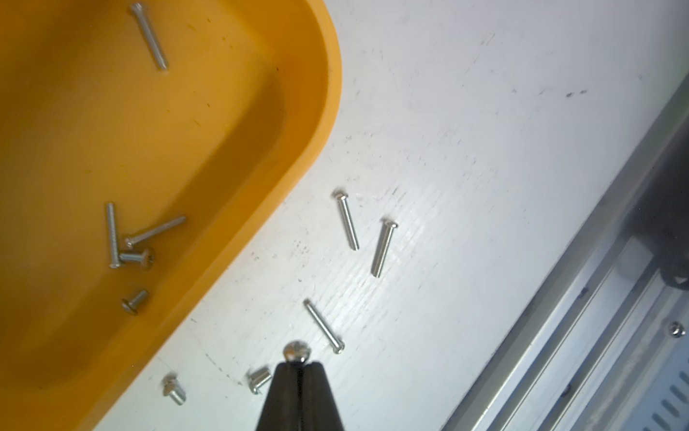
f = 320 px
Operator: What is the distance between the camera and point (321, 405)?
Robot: 7.8 centimetres
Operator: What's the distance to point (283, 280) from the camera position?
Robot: 19.0 centimetres
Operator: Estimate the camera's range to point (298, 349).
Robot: 19.5 centimetres
